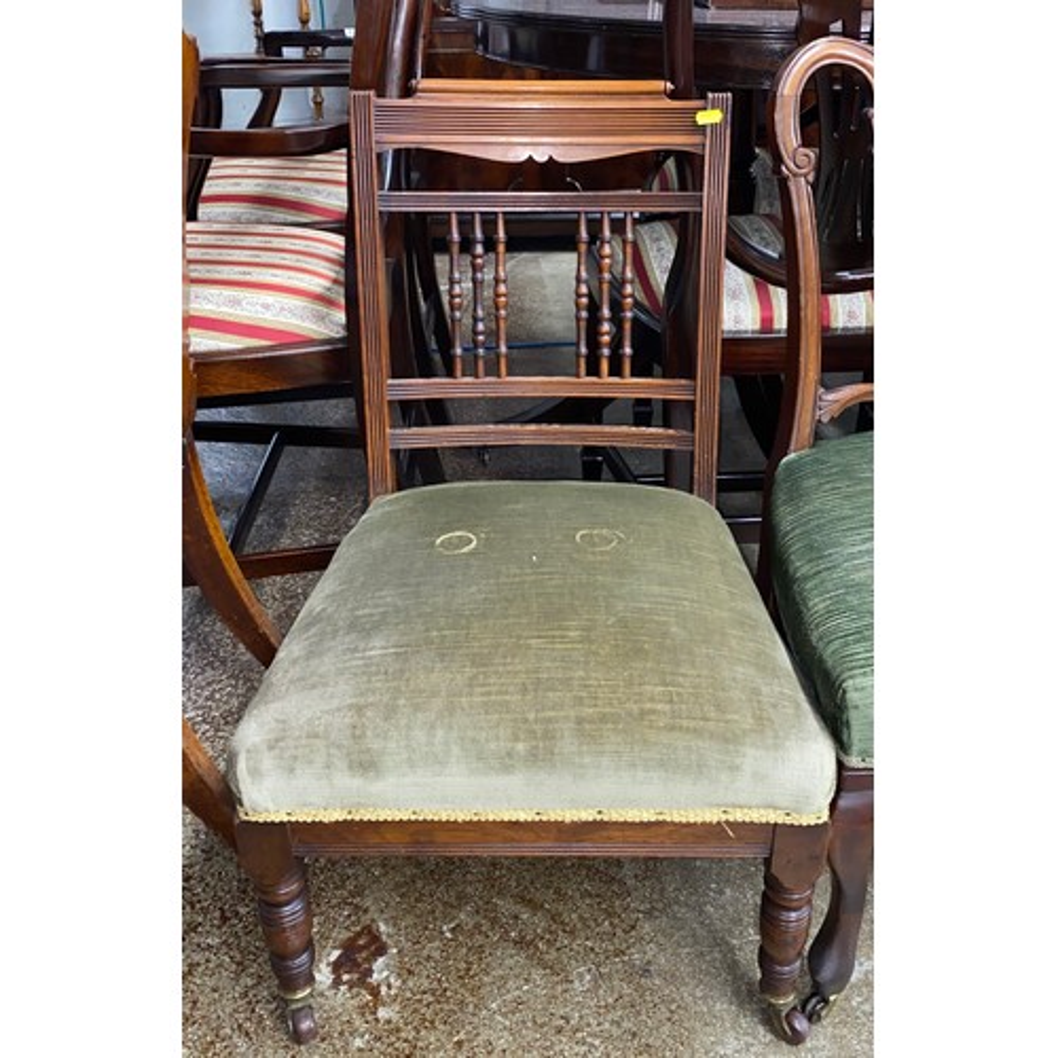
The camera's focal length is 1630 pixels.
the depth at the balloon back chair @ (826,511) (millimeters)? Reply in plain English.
The camera sees the balloon back chair @ (826,511) at a depth of 1509 millimeters.
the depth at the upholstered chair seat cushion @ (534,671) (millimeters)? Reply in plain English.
The camera sees the upholstered chair seat cushion @ (534,671) at a depth of 1301 millimeters.
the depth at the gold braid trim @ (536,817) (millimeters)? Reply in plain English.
The camera sees the gold braid trim @ (536,817) at a depth of 1313 millimeters.
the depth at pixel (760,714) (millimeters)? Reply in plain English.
The camera sees pixel (760,714) at a depth of 1280 millimeters.
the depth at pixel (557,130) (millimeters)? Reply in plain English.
The camera sees pixel (557,130) at a depth of 1603 millimeters.
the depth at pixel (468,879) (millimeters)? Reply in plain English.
The camera sees pixel (468,879) at a depth of 1677 millimeters.
